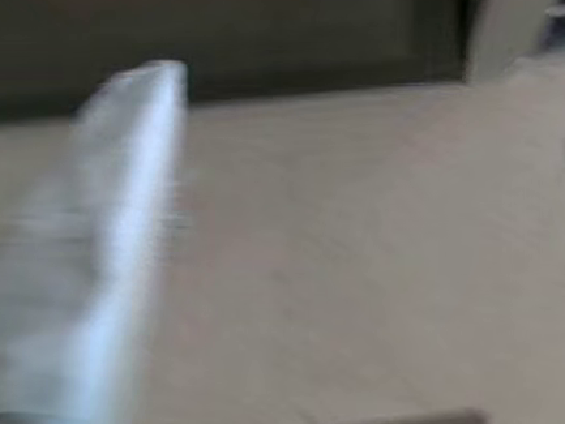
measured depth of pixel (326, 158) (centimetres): 52.7
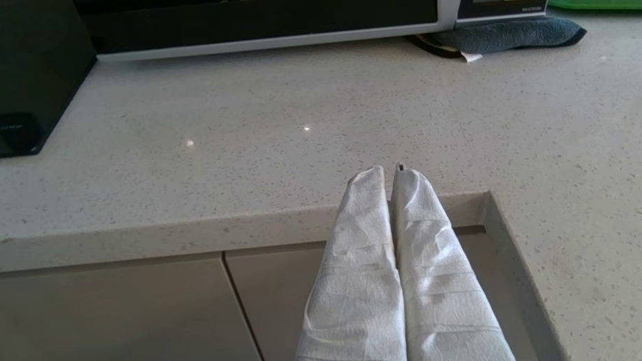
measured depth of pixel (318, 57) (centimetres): 51.5
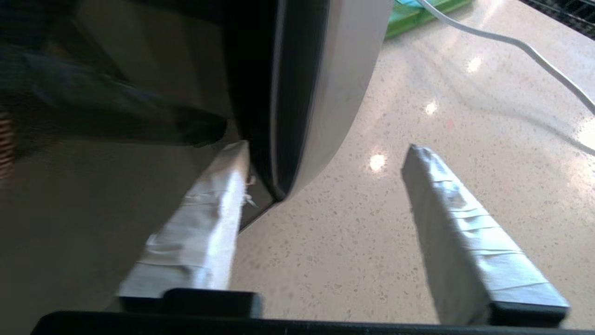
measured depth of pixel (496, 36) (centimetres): 36.1
